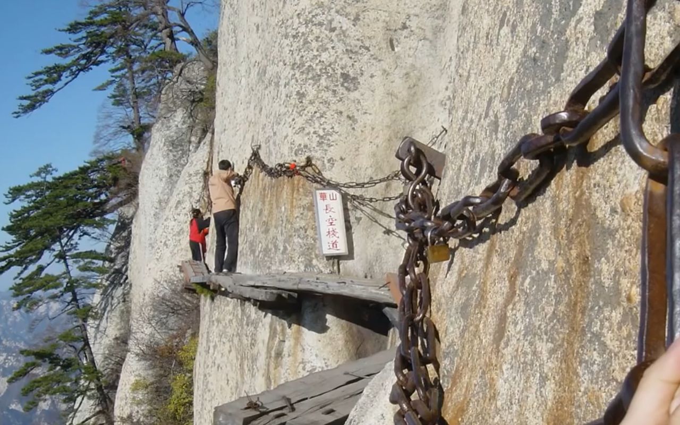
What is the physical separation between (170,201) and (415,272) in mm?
13662

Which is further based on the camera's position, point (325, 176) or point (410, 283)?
point (325, 176)

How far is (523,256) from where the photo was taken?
161cm

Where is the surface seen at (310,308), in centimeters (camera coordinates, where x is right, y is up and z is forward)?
(-31, -101, 698)

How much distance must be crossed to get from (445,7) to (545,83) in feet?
18.5

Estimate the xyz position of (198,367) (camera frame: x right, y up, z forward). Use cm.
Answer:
(-208, -228, 981)

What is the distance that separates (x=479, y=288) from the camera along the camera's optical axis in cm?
181

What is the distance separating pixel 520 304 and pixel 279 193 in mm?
6022

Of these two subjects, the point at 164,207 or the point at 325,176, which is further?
the point at 164,207

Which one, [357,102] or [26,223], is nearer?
[357,102]

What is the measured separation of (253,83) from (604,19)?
759cm

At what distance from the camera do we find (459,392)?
70.9 inches

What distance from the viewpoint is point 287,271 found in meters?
7.16

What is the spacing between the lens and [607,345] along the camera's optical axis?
128 centimetres

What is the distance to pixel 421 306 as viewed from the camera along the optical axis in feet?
6.29

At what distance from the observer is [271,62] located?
799 centimetres

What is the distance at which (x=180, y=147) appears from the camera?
17.4 meters

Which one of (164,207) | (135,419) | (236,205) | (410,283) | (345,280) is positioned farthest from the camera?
(164,207)

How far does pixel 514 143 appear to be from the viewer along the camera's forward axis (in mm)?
1739

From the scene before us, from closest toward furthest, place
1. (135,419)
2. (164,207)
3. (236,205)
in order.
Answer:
(236,205)
(135,419)
(164,207)

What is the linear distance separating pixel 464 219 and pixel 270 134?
21.0 ft

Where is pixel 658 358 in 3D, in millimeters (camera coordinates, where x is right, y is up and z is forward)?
(409, -188, 856)

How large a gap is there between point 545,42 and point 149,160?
17.0 meters
